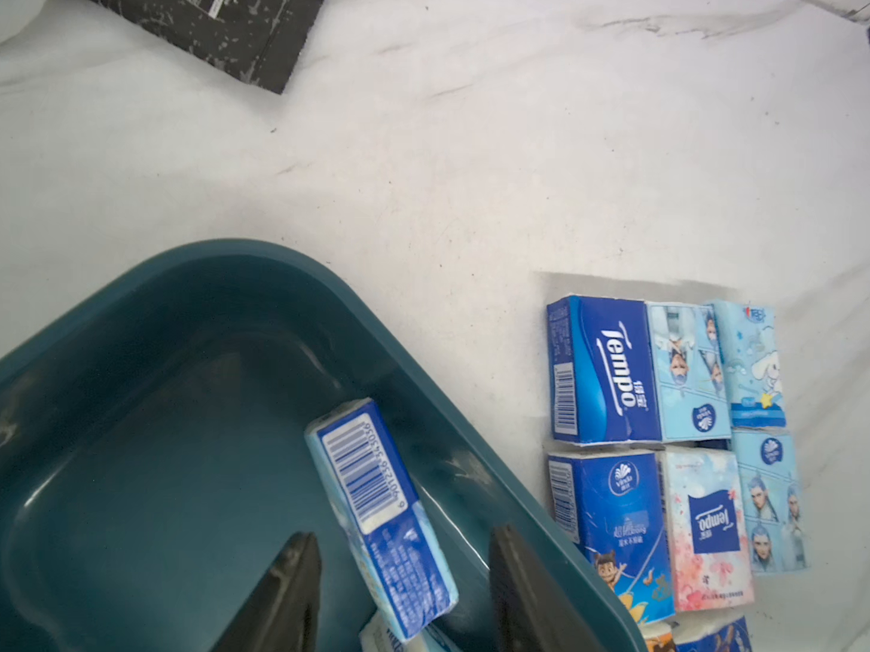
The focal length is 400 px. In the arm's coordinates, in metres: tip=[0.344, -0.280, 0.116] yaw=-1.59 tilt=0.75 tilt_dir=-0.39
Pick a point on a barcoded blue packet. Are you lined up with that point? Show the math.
Barcoded blue packet: pixel (378, 504)
Spot straight below the gripper: (346, 500)
Gap right in the image: about 0.011 m
Gap up in the image: about -0.002 m
Image right, in the arm's axes = (cos(yaw), sin(yaw)) = (cos(-1.59), sin(-1.59)) = (-0.019, -1.000)
Image up, in the arm's axes = (-sin(yaw), cos(yaw)) = (1.000, -0.019)
Move = gap right * image right + gap up * image up = 0.011 * (-0.019, -1.000) + (-0.002) * (1.000, -0.019) = (-0.002, -0.011) m
Goal = tip + move = (0.344, -0.280) + (-0.002, -0.011) = (0.342, -0.291) m
Length of the move = sqrt((-0.002)^2 + (-0.011)^2) = 0.011 m
Lined up (within 0.02 m)? 0.011 < 0.02, so yes
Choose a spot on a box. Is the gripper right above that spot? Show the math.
Box: pixel (233, 249)
Spot straight below the gripper: (346, 500)
Gap right in the image: about -0.043 m
Gap up in the image: about 0.076 m
Image right, in the arm's axes = (cos(yaw), sin(yaw)) = (cos(-1.59), sin(-1.59)) = (-0.019, -1.000)
Image up, in the arm's axes = (-sin(yaw), cos(yaw)) = (1.000, -0.019)
Move = gap right * image right + gap up * image up = -0.043 * (-0.019, -1.000) + 0.076 * (1.000, -0.019) = (0.077, 0.042) m
Goal = tip + move = (0.344, -0.280) + (0.077, 0.042) = (0.421, -0.238) m
Length of the move = sqrt(0.077^2 + 0.042^2) = 0.088 m
Lined up (within 0.02 m)? 0.088 >= 0.02, so no
